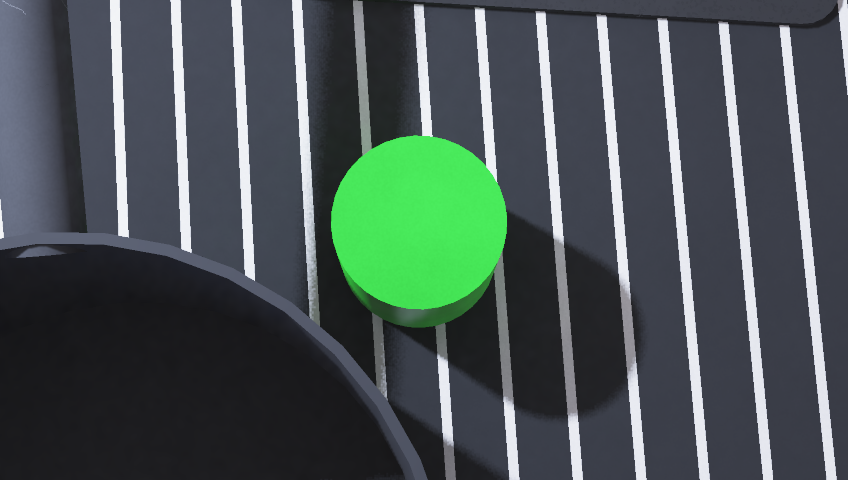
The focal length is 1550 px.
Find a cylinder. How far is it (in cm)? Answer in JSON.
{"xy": [418, 230], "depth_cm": 46.0}
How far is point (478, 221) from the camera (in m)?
0.460
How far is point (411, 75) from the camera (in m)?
0.525
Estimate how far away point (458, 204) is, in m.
0.461
